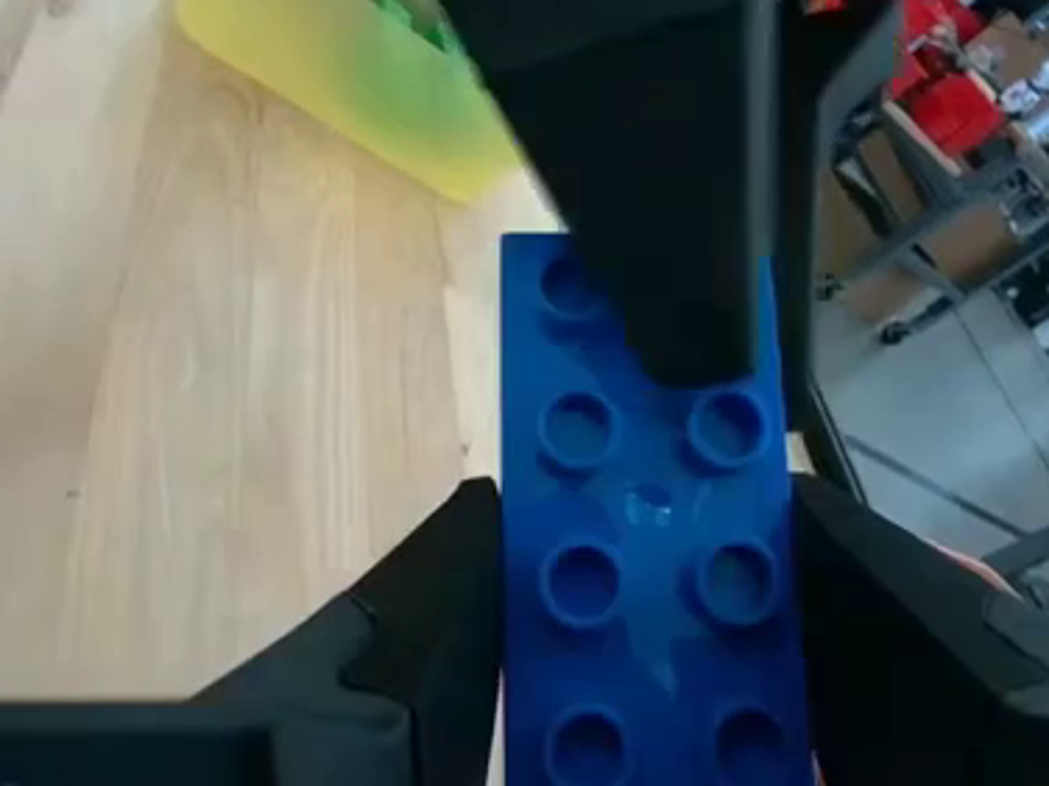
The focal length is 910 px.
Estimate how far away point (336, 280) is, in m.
0.363
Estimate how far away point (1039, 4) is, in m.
4.583
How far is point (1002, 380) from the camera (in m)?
4.197
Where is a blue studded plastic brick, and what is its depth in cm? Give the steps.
Location: (657, 717)
Endpoints: (506, 532), (785, 530)
Apparent size = √((785 - 506)² + (532 - 530)²) = 279 px
Actual size ≈ 2.9 cm
Distance from the camera = focal length × actual size / apparent size = 910 × 2.9 / 279 = 9.5 cm
